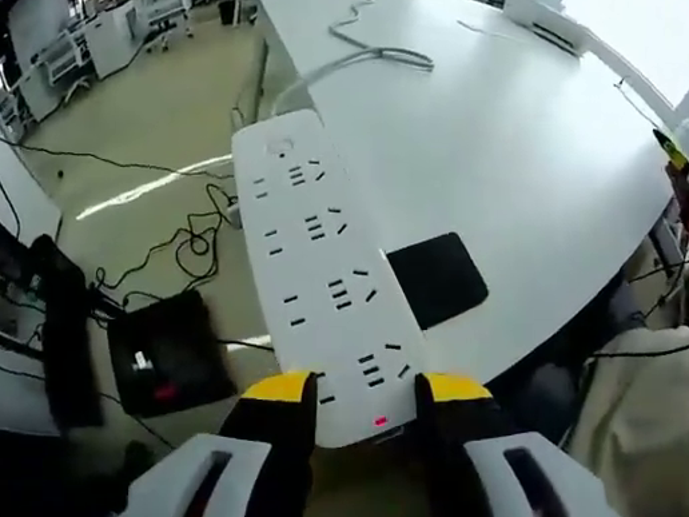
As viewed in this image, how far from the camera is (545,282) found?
0.549 ft

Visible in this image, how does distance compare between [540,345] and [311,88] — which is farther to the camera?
[311,88]

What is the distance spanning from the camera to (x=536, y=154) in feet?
0.763

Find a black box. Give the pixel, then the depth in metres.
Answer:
[170, 358], 0.732 metres

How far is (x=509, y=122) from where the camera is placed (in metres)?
0.254

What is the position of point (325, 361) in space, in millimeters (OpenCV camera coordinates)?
(-10, 50, 129)

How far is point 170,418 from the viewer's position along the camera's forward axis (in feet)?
2.286

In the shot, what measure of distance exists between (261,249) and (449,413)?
126mm

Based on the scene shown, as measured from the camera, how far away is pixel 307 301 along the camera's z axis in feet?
0.466

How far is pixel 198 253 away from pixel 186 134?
781 mm

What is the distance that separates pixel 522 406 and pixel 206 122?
1712 millimetres

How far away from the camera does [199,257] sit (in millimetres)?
954

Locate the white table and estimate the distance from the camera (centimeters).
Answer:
(528, 151), 23.3 centimeters

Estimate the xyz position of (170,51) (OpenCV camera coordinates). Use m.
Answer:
(-1.886, -2.104, 1.888)

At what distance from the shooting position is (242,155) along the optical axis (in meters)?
0.186

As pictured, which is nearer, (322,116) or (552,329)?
(552,329)

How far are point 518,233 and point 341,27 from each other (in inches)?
16.79

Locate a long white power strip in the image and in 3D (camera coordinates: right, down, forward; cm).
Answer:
[317, 259], at (-1.5, 0.1, 15.1)

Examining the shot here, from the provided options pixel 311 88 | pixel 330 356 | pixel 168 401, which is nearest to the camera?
pixel 330 356

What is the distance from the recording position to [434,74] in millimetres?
286
